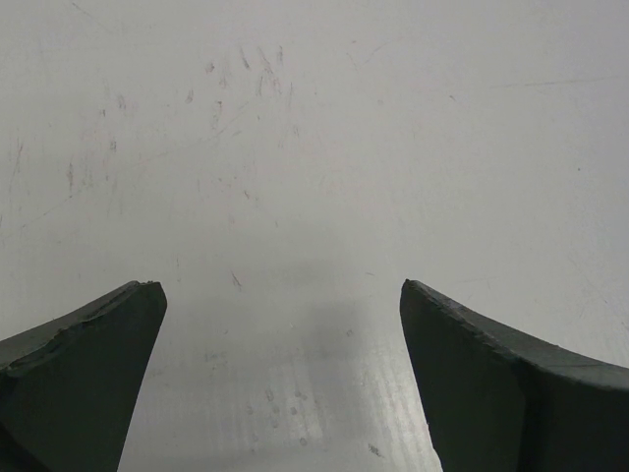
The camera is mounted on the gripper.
From the lens, pixel (589, 391) is about 6.4 centimeters away.
As far as I can tell, pixel (515, 27) is 27.4 centimeters from the camera.
The distance separating pixel (515, 27) and pixel (144, 63) is roughly 22.8 centimeters.
Relative to the camera, pixel (533, 422) sits at a depth of 7.6 centimeters.
In camera coordinates, pixel (144, 63) has a depth of 24.6 centimeters.
Of pixel (193, 172) and pixel (148, 377), the one in front from the camera's view is pixel (148, 377).
The depth at pixel (422, 260) is 21.8 centimeters.
